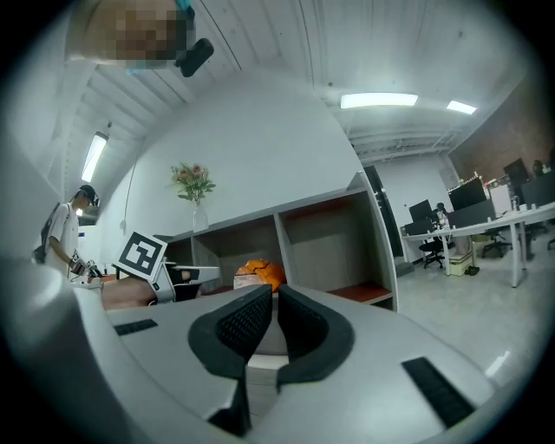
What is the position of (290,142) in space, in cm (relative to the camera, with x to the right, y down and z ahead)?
(5.7, -35.1, 53.6)

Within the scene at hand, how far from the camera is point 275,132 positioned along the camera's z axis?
0.57 meters

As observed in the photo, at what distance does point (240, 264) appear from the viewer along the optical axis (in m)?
0.49

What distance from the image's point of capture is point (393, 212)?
8.497 feet

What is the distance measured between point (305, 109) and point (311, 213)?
1.880 ft

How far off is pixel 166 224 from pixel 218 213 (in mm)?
426

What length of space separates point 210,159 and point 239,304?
0.78m

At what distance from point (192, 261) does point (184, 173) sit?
0.40 meters

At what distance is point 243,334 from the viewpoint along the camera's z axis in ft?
0.21

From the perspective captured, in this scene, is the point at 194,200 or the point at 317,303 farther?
the point at 194,200

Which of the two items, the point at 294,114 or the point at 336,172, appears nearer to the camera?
the point at 336,172

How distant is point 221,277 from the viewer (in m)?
0.50

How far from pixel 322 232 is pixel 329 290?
201mm

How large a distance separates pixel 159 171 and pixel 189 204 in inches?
23.34

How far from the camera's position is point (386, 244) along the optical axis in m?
0.27

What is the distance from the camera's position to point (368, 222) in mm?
331

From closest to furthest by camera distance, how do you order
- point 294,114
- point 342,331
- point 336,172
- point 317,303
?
point 342,331
point 317,303
point 336,172
point 294,114

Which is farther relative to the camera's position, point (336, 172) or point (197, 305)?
point (336, 172)

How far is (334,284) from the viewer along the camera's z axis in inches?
15.55

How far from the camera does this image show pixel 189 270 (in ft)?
0.66

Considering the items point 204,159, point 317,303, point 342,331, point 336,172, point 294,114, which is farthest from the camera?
point 204,159

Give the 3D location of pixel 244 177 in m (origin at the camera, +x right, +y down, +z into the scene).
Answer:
(-0.149, -0.194, 0.561)

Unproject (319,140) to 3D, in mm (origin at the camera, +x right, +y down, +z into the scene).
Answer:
(183, -352, 504)
